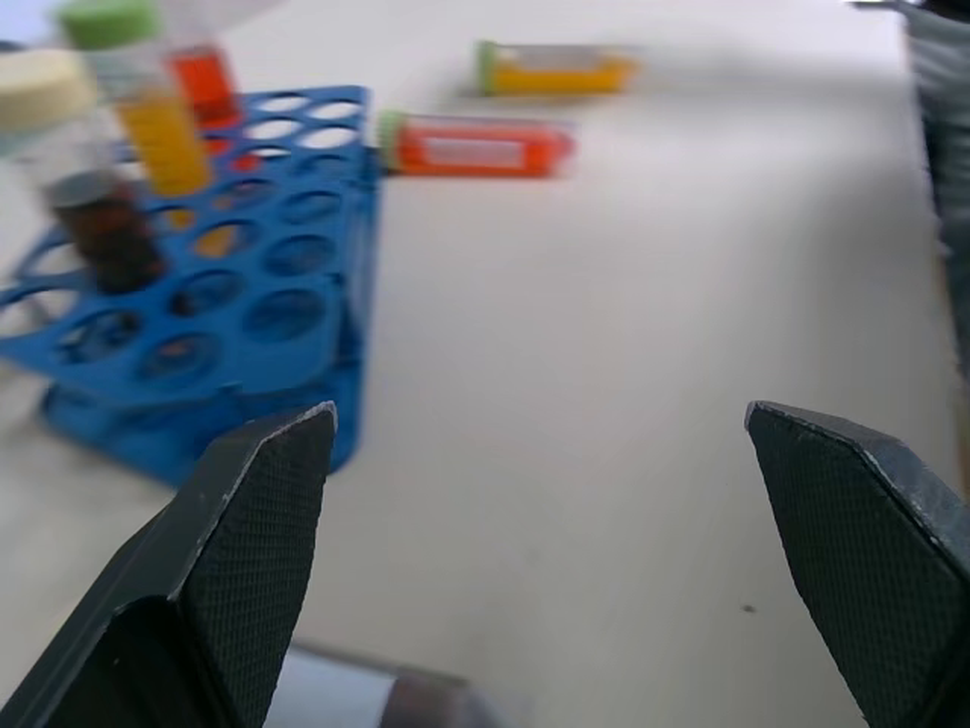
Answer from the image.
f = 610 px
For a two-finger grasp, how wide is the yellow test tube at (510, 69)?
3.5 cm

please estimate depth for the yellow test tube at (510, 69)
43.2 cm

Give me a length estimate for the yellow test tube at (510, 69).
11.7 cm

